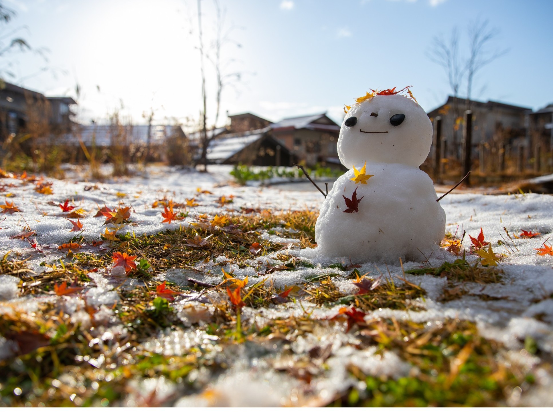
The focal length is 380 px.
Operator: For my lab report, what is the width of the fence post at column 467, row 145, in feet? Leave out the unit.
Robot: 0.3
Operator: The fence post at column 467, row 145: how long, in feet? Leave out the unit.
Robot: 3.1
Operator: Depth of the fence post at column 467, row 145 from the viewer, in feet? Leave out the unit.
Robot: 15.8
